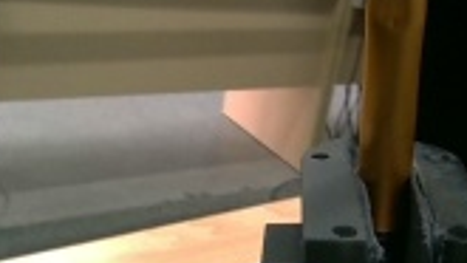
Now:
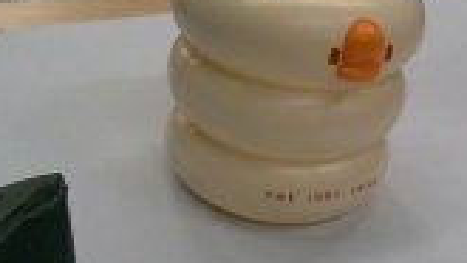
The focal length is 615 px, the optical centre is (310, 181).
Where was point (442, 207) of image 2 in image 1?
out of view
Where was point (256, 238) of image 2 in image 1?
out of view
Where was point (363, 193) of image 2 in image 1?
out of view
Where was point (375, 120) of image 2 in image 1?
out of view
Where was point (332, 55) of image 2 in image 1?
out of view
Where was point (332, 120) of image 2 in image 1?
out of view
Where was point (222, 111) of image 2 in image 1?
out of view
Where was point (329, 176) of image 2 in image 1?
out of view
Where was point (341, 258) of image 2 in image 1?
out of view
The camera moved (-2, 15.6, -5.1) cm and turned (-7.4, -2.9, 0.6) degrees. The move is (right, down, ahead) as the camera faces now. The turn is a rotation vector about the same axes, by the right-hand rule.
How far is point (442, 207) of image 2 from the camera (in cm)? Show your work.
Match in image 1: out of view, so can't triangulate
Depth ≈ 29.5 cm
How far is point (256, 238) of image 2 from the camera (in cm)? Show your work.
Match in image 1: out of view, so can't triangulate
Depth ≈ 25.4 cm
